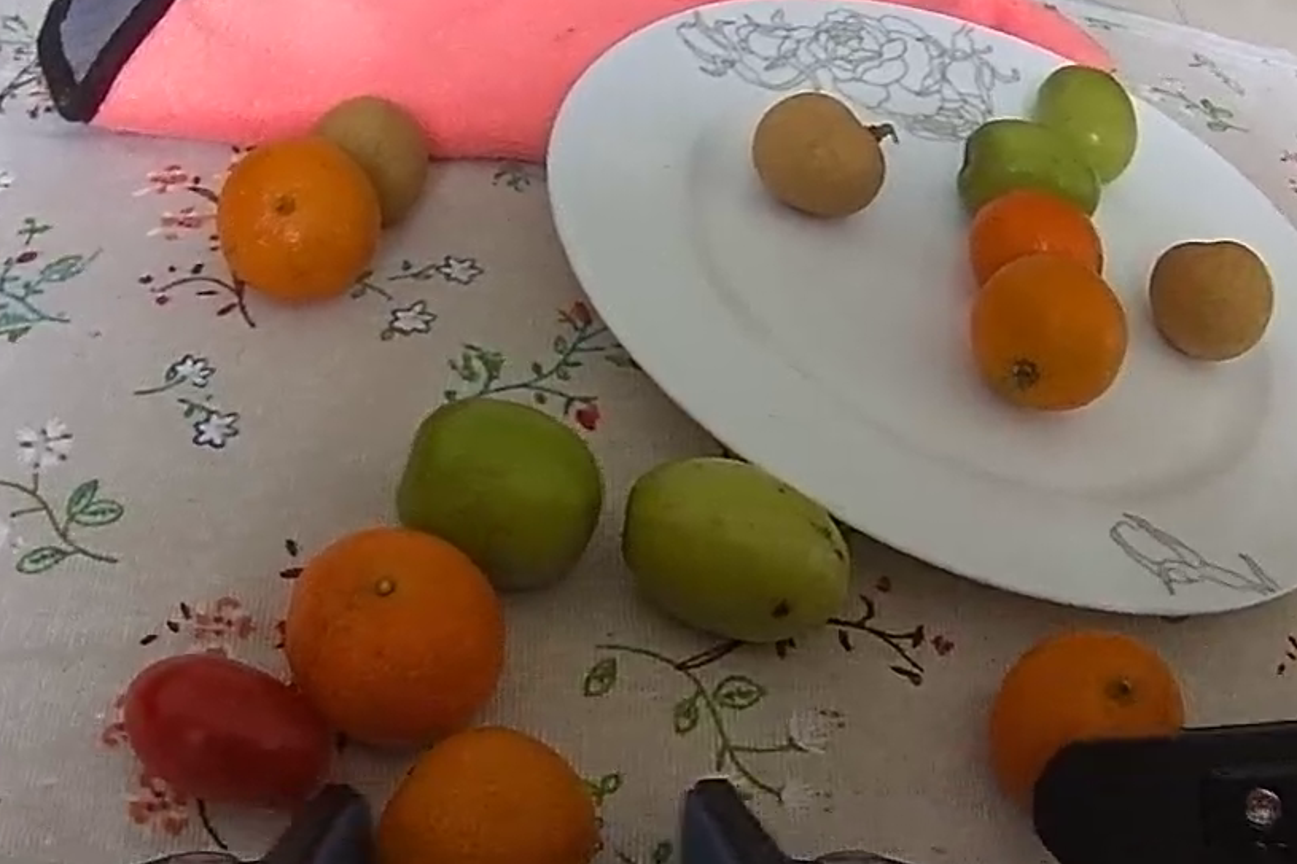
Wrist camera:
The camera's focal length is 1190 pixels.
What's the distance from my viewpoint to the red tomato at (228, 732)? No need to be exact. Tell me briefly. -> Estimated at 6 inches.
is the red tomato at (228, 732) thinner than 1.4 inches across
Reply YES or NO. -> YES
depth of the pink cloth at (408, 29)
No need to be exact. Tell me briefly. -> Close to 11 inches.
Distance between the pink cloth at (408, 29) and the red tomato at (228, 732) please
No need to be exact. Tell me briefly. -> About 7 inches apart.
